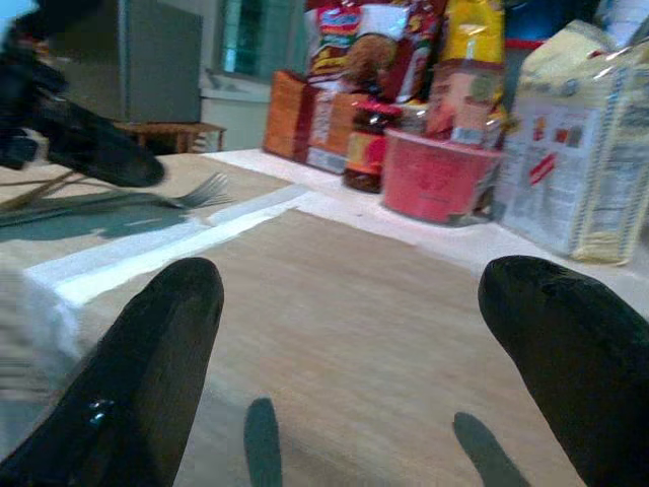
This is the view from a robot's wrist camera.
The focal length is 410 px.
Comparing the surface at (45, 365) and the surface at (213, 236), the more distant object is the surface at (213, 236).
The surface at (176, 443) sits 2.8 in from the camera.
The surface at (601, 74) sits 13.6 in from the camera.
The surface at (110, 312) sits 7.2 in from the camera.
Measured in 3D, the distance from the surface at (601, 74) to the surface at (638, 67) is 1.0 in.
The distance from the surface at (110, 312) to the surface at (45, 365) is 2.6 in.
Seen from the camera, the surface at (638, 67) lies at a depth of 13.0 in.
The surface at (441, 266) has a depth from the camera of 12.1 in.
